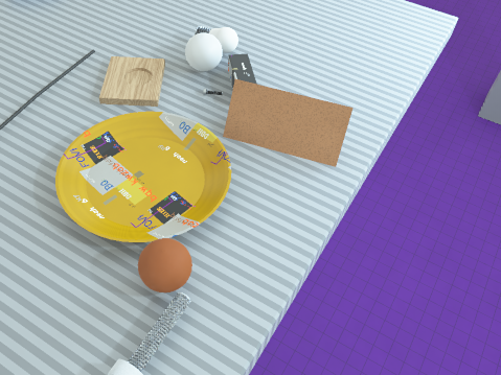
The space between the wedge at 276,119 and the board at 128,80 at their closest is 7.6 centimeters.
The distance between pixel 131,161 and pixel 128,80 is 11.5 centimeters.
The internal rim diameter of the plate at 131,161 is 14.6 centimeters.
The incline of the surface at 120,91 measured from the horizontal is 0 deg.
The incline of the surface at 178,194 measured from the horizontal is 0 deg.
